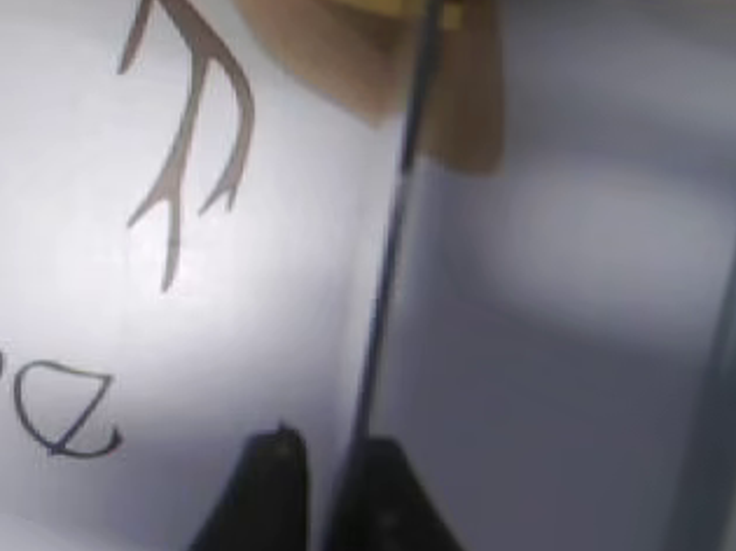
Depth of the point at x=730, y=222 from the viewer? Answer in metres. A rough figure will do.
0.17
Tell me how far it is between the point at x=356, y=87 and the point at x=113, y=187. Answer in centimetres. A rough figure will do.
4
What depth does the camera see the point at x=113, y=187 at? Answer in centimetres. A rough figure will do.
17
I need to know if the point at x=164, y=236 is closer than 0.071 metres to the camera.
No.
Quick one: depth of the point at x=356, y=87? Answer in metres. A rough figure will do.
0.17
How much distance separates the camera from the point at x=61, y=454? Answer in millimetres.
177
